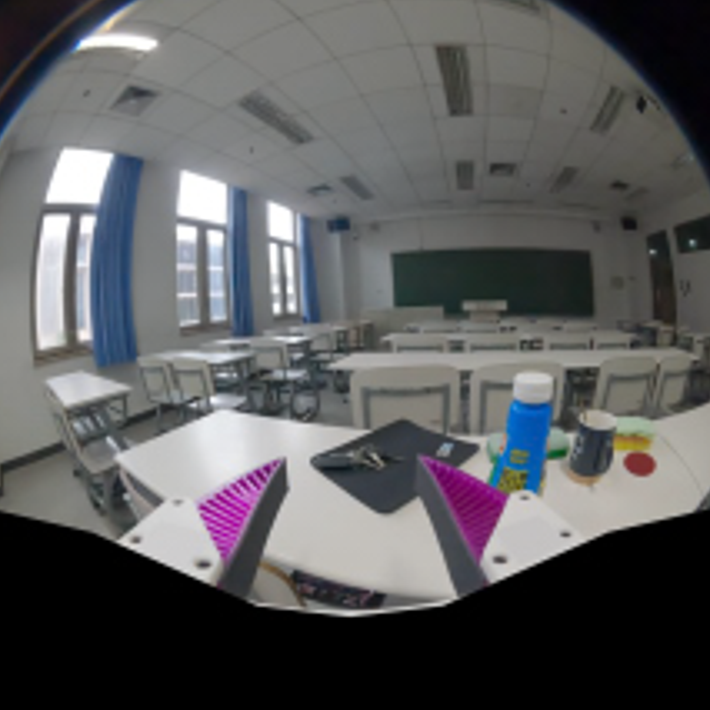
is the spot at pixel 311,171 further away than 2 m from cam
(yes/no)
yes

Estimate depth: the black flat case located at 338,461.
48.7 cm

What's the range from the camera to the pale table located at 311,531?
33.5 cm

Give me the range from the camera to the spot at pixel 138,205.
214.3 cm

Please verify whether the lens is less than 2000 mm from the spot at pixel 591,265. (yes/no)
no

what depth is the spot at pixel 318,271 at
610.5 cm

